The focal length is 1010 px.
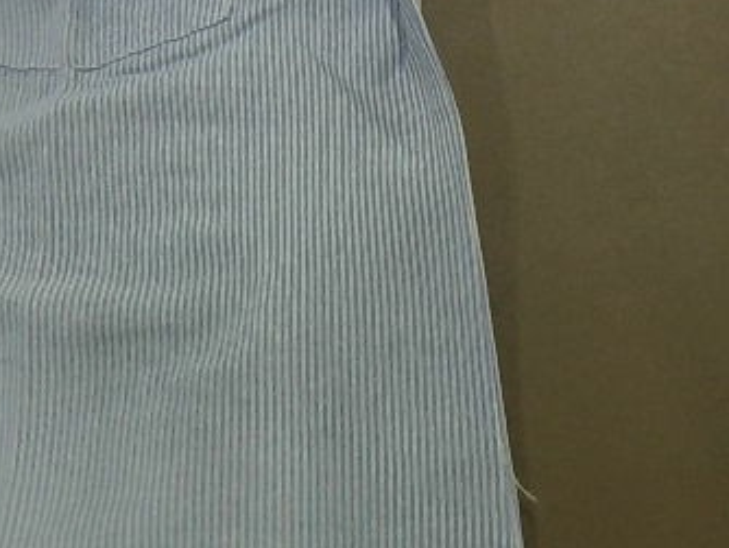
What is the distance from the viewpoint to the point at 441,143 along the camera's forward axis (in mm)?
334

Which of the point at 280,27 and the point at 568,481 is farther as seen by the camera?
the point at 280,27

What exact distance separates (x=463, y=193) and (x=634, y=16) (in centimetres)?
8.9

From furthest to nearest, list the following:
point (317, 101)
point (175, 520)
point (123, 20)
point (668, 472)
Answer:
1. point (123, 20)
2. point (317, 101)
3. point (175, 520)
4. point (668, 472)

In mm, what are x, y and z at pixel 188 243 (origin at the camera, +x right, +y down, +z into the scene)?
(-58, -10, 342)

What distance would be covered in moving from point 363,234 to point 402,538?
9.8 cm

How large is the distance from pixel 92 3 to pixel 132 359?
0.14 metres

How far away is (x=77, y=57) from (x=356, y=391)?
165 millimetres

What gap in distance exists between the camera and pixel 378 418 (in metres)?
0.30

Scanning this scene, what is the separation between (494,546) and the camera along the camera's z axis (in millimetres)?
284

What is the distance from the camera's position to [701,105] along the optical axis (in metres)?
0.33

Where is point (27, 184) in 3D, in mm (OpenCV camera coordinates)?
(-115, -30, 359)

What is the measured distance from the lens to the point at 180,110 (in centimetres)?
36.0

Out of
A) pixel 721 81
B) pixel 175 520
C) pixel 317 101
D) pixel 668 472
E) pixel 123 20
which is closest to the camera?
pixel 668 472

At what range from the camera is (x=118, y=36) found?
377 mm

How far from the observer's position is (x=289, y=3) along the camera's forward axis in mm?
370

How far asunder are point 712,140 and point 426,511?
15.0 cm

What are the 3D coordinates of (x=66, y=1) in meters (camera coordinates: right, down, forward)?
(-0.109, -0.100, 0.386)

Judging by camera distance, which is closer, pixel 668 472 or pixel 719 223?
pixel 668 472

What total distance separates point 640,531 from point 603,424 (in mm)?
33

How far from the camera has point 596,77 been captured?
13.30 inches

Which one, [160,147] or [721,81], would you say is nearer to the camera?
[721,81]

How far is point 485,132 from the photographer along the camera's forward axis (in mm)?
338
